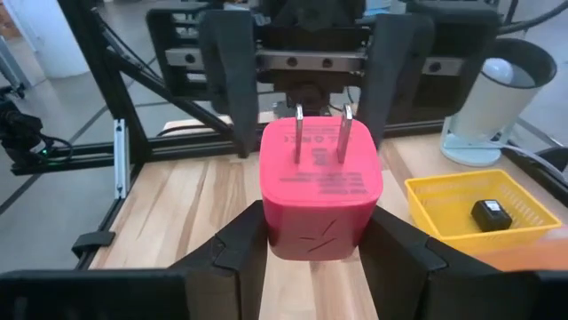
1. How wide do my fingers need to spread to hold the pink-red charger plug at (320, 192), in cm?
3.3 centimeters.
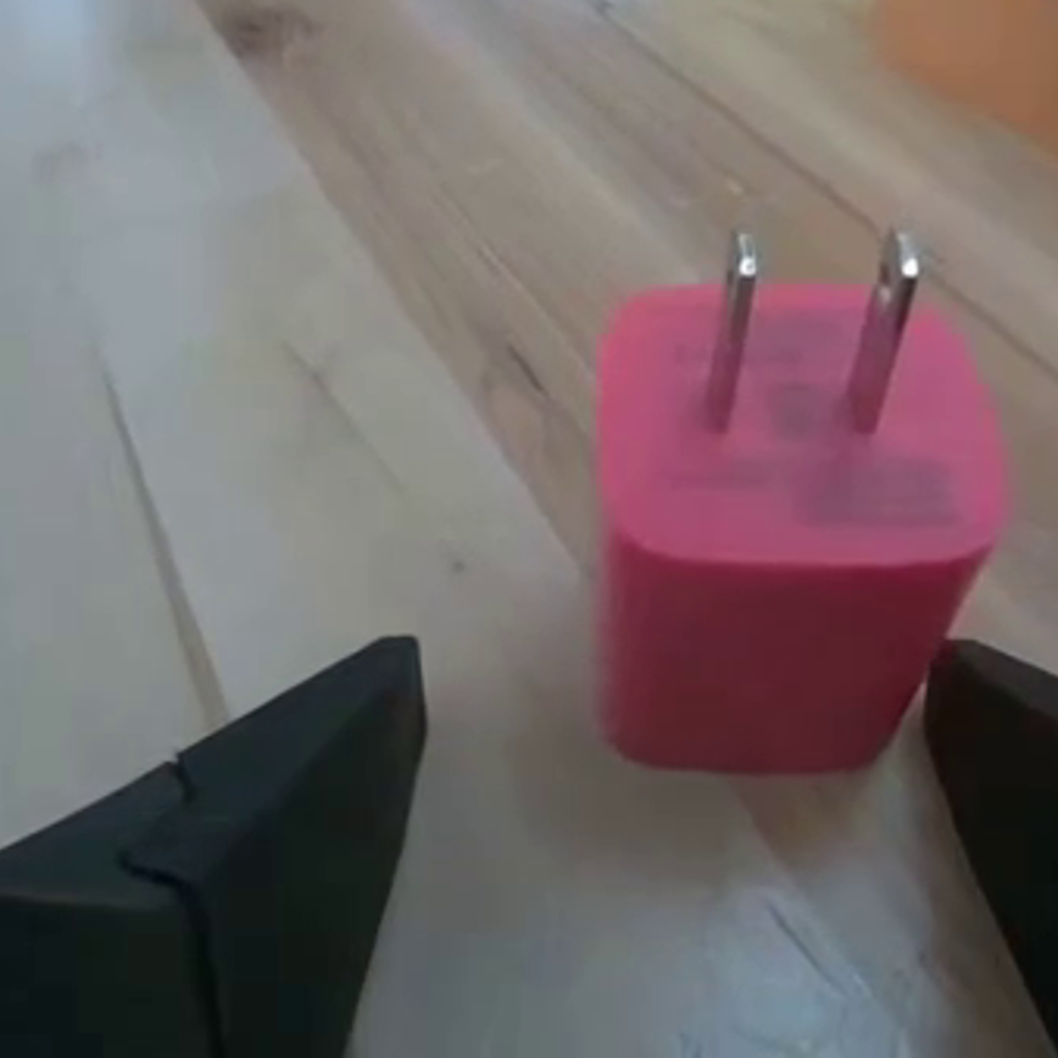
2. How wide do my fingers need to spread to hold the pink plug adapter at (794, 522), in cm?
3.1 centimeters.
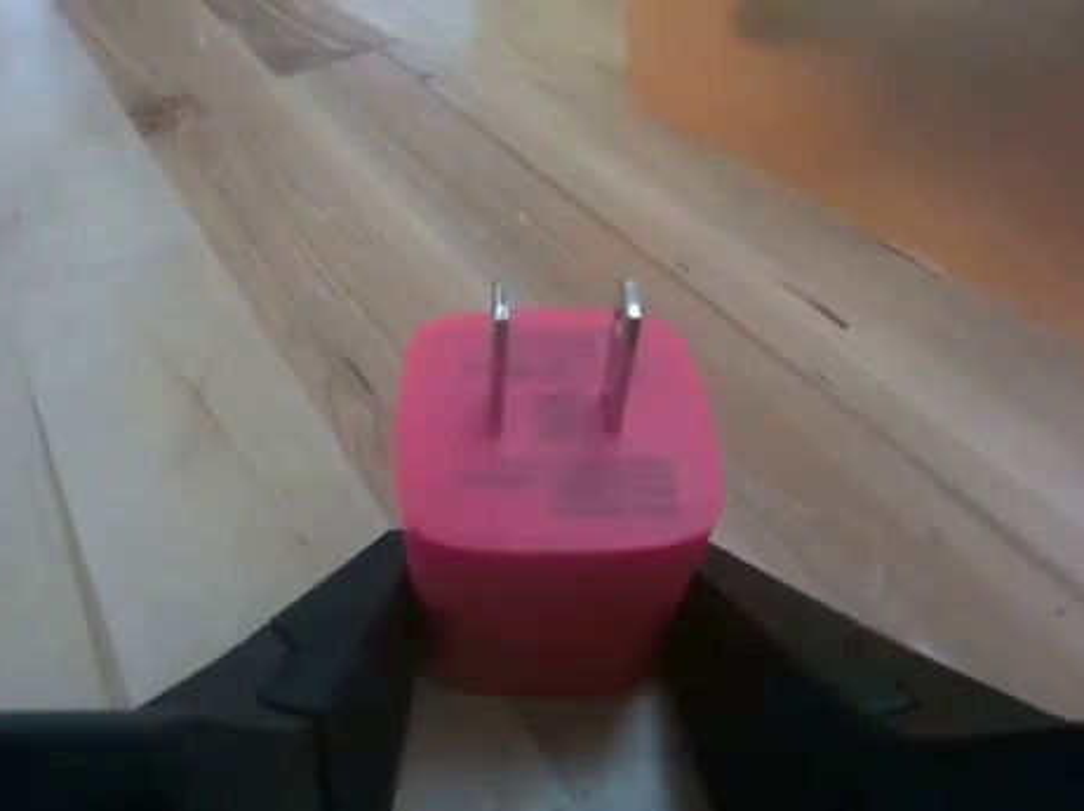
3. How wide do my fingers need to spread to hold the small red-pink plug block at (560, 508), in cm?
3.3 centimeters.
